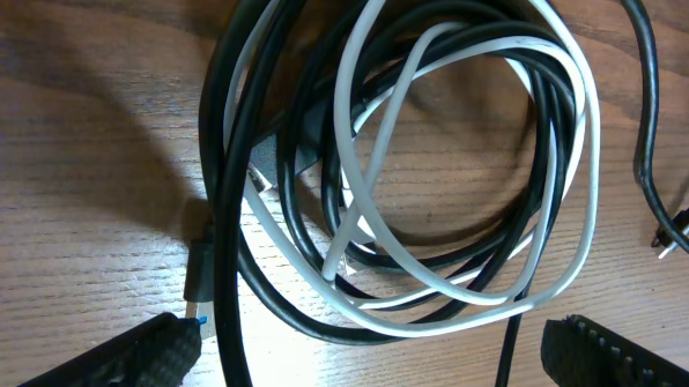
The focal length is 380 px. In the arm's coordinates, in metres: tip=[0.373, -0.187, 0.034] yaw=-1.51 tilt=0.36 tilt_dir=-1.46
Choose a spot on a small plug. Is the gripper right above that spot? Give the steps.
Small plug: pixel (687, 221)
Going straight down, the gripper lands at: (328, 253)
Error right in the image ≈ 0.176 m
Error up in the image ≈ -0.012 m (measured parallel to the ground, though from here the point appears above the landing spot)
Image right, in the arm's axes = (cos(yaw), sin(yaw)) = (cos(-1.51), sin(-1.51)) = (0.061, -0.998)
Image up, in the arm's axes = (-sin(yaw), cos(yaw)) = (0.998, 0.061)
Move = error right · image right + error up · image up = 0.176 · (0.061, -0.998) + (-0.012) · (0.998, 0.061) = (-0.001, -0.176) m
Goal = tip + move = (0.373, -0.187) + (-0.001, -0.176) = (0.372, -0.363) m
Length of the move = √((-0.001)² + (-0.176)²) = 0.176 m
Lined up (within 0.02 m)? 0.176 ≥ 0.02, so no
